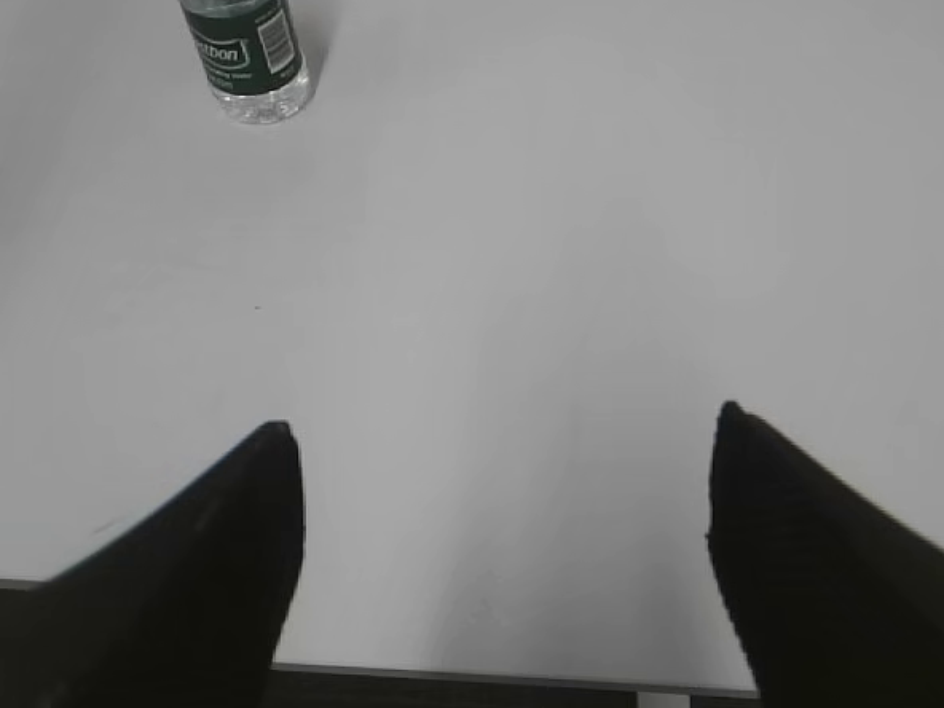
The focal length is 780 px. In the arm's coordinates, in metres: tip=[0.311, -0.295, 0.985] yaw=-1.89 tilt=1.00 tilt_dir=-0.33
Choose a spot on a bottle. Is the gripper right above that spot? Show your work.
Bottle: at (241, 32)
Spot straight below the gripper: (493, 668)
Gap right in the picture ≈ -0.134 m
Gap up in the picture ≈ 0.312 m
Picture right, in the arm's axes = (cos(yaw), sin(yaw)) = (cos(-1.89), sin(-1.89)) = (-0.314, -0.949)
Picture up, in the arm's axes = (-sin(yaw), cos(yaw)) = (0.949, -0.314)
Move = gap right × picture right + gap up × picture up = -0.134 × (-0.314, -0.949) + 0.312 × (0.949, -0.314) = (0.338, 0.029) m
Target = tip + move = (0.311, -0.295) + (0.338, 0.029) = (0.649, -0.266) m
Distance to move = √(0.338² + 0.029²) = 0.339 m
Lined up (within 0.02 m)? 0.339 ≥ 0.02, so no
